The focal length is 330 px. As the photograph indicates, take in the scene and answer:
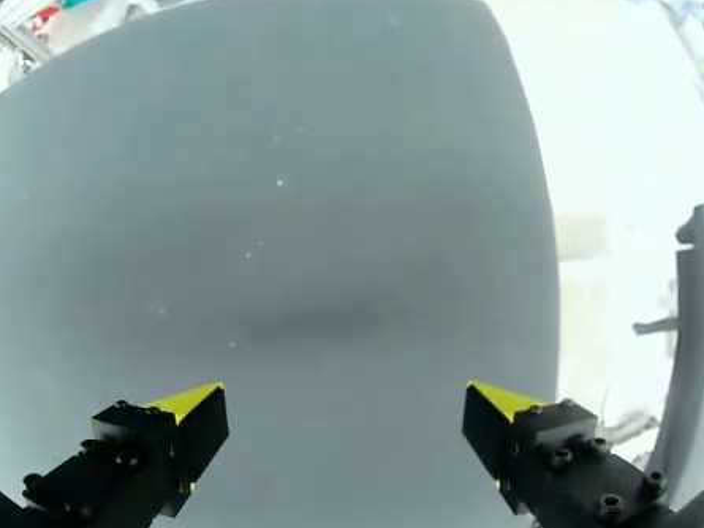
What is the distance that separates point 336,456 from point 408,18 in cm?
40.9

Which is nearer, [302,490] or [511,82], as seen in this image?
[302,490]

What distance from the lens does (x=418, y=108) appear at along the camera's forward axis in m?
0.261

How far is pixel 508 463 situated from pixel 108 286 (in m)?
0.306

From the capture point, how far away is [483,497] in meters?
0.241

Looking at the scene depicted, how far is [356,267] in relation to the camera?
0.250m

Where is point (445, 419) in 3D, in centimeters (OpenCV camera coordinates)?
(7.7, 12.7, 24.5)

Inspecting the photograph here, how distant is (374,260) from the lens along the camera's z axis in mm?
251

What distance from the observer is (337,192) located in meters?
0.253

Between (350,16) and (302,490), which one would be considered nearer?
(302,490)

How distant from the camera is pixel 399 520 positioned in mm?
236

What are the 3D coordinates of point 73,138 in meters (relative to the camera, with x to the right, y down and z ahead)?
(-0.290, -0.132, 0.242)

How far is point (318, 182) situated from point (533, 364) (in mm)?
237

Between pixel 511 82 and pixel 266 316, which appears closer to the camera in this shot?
pixel 266 316

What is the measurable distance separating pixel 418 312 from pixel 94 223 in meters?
0.295

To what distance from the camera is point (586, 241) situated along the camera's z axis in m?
0.950

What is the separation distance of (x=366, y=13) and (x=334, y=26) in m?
0.038

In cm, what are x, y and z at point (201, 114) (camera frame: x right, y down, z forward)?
(-13.0, -13.1, 25.1)

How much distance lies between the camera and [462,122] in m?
0.262

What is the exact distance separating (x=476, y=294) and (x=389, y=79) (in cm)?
19.7

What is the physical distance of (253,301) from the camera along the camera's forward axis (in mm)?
244
